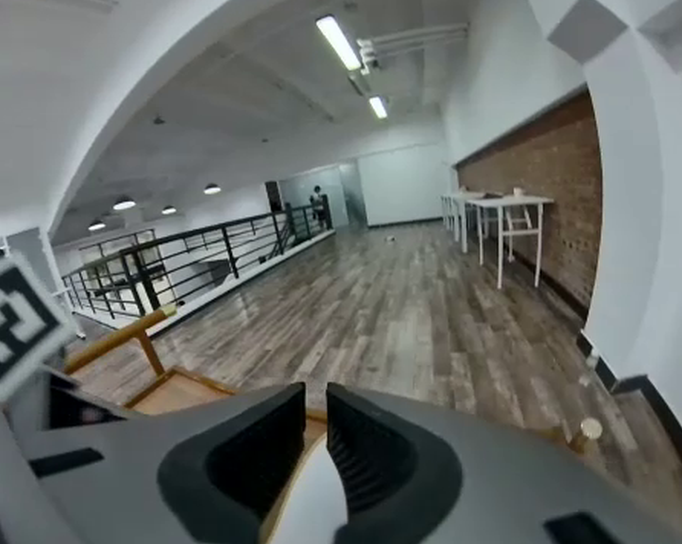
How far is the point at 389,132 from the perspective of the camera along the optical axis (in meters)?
5.19

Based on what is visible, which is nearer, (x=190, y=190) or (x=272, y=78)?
(x=272, y=78)

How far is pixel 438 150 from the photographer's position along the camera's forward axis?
5.16m

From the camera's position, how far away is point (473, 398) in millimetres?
946

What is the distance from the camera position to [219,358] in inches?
61.16

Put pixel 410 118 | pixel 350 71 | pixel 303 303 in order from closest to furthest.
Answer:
pixel 303 303 → pixel 350 71 → pixel 410 118

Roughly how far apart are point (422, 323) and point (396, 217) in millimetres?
4484

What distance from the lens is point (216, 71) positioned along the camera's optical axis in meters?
2.35

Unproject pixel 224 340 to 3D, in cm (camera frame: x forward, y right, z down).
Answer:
(181.3, -100.9, 59.9)

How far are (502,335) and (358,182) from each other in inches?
199.84

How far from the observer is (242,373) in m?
1.37

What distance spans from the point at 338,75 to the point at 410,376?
4650 mm

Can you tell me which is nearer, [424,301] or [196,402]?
[196,402]

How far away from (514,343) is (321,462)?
1489 millimetres

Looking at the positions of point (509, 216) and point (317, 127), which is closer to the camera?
point (509, 216)

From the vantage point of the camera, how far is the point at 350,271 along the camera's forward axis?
122.82 inches

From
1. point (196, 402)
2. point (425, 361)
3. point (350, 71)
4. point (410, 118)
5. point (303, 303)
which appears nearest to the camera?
point (196, 402)

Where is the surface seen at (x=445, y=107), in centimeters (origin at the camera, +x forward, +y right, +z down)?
(428.5, 235.6, -354.4)

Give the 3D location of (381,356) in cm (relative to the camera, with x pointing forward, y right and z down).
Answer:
(136.7, 25.3, 51.5)

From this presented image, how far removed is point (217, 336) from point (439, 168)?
580.0cm

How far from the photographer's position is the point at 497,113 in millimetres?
1967

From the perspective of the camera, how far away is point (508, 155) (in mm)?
2235

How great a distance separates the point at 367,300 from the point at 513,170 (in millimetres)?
2199
